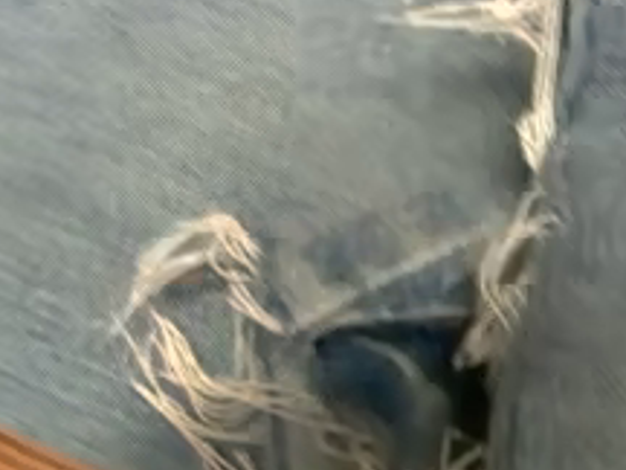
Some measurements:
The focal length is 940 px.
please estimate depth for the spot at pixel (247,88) 180 mm
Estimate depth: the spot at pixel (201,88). 181 mm
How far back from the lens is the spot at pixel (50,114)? 183 mm
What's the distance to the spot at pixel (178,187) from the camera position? 177 mm
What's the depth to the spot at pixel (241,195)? 175 mm
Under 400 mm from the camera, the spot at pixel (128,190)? yes
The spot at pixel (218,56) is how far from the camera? 182 mm
